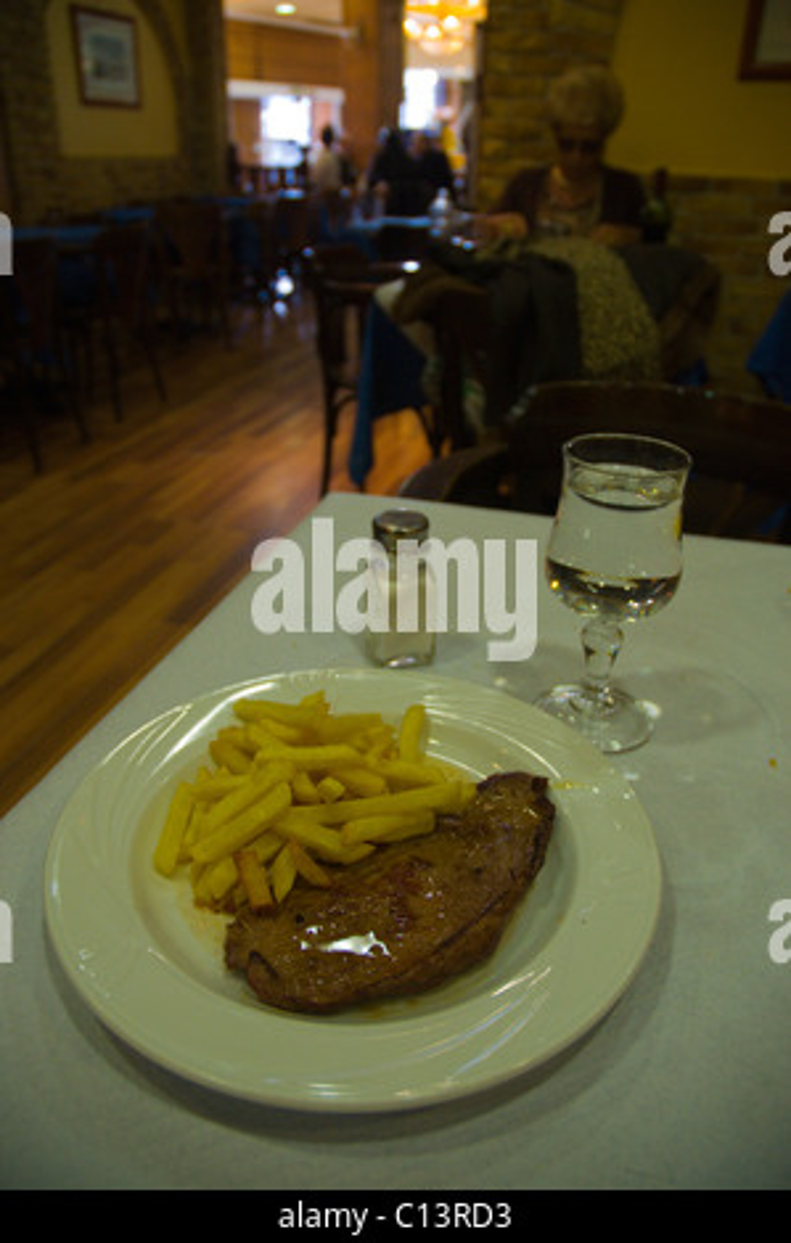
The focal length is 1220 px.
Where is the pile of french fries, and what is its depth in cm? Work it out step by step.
Pixel: (300, 800)
Edge pixels: (154, 852), (424, 755)
Apparent span = √((424 - 154)² + (852 - 755)²) = 287 px
True span ≈ 12.1 cm
Depth = focal length · true span / apparent span = 1220 · 12.1 / 287 = 51.4 cm
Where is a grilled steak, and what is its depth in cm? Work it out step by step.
Pixel: (400, 908)
Edge pixels: (255, 990), (551, 823)
Apparent span = √((551 - 255)² + (990 - 823)²) = 340 px
True span ≈ 13.2 cm
Depth = focal length · true span / apparent span = 1220 · 13.2 / 340 = 47.4 cm
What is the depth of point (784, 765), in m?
0.61
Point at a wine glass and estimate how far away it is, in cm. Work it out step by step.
Pixel: (615, 569)
Edge pixels: (599, 747), (628, 435)
Apparent span = √((628 - 599)² + (747 - 435)²) = 313 px
True span ≈ 15.8 cm
Depth = focal length · true span / apparent span = 1220 · 15.8 / 313 = 61.6 cm
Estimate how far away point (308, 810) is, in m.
0.51
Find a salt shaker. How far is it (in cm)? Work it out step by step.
Pixel: (400, 593)
Edge pixels: (400, 511), (400, 667)
Apparent span = 667 - 511 = 156 px
True span ≈ 8.6 cm
Depth = focal length · true span / apparent span = 1220 · 8.6 / 156 = 67.3 cm
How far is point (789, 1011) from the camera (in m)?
0.48
